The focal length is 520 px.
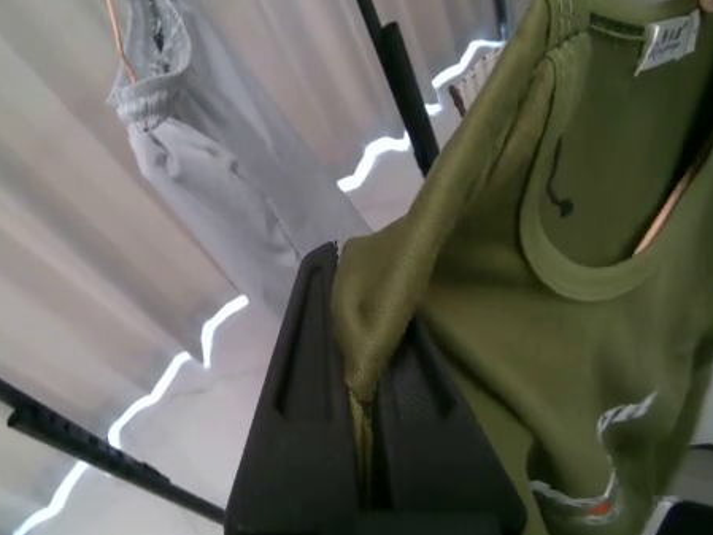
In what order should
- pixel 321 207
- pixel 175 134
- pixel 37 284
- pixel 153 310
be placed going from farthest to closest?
pixel 153 310
pixel 37 284
pixel 321 207
pixel 175 134

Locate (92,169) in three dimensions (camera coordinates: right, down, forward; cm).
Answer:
(-64.1, -24.1, 119.4)

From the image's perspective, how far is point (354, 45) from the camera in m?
1.612

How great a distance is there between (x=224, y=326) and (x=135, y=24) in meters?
1.138

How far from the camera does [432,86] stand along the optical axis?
1.922 m

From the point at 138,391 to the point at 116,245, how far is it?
491mm

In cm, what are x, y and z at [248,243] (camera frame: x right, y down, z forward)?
(-11.4, -2.5, 53.7)

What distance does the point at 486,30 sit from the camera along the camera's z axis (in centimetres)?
202.7

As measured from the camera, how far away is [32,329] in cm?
121.3

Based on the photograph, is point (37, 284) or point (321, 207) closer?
point (321, 207)

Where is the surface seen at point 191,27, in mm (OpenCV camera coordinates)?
(-212, -308, 643)

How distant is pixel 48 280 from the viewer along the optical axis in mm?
1203

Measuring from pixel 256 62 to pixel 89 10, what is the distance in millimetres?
445

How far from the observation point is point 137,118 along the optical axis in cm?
44.2

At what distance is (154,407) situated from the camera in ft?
4.855

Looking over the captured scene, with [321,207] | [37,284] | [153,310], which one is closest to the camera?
[321,207]

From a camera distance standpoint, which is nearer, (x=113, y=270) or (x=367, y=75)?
(x=113, y=270)

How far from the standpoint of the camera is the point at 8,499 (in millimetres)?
1303

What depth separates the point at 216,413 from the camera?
139.0cm

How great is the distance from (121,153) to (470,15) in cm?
139.8

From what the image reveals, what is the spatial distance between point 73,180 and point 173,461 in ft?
2.557

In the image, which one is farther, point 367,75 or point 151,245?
point 367,75

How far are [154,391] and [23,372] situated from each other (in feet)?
1.264
